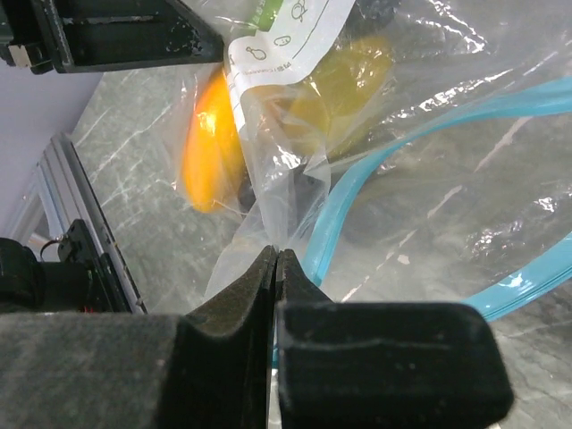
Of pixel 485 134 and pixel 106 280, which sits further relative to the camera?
pixel 106 280

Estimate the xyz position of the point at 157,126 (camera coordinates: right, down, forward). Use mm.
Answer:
(-169, -107, 438)

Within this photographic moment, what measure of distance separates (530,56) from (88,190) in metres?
0.547

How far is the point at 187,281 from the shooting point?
14.63 inches

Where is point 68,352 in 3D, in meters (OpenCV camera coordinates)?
(-0.020, 0.013, 0.032)

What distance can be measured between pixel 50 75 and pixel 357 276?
55.9cm

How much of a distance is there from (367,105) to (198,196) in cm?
14.2

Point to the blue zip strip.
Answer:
[338, 206]

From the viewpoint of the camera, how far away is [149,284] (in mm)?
405

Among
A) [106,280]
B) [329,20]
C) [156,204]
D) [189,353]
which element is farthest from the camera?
[106,280]

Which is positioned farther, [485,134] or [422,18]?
[422,18]

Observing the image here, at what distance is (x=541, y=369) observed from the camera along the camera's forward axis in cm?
20.0

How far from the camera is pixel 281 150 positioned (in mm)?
190

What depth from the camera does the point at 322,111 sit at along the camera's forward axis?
237 millimetres

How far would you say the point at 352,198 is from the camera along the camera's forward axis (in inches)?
10.63

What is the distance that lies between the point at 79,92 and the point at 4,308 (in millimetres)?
370

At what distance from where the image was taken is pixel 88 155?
0.528m

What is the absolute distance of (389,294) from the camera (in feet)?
0.830
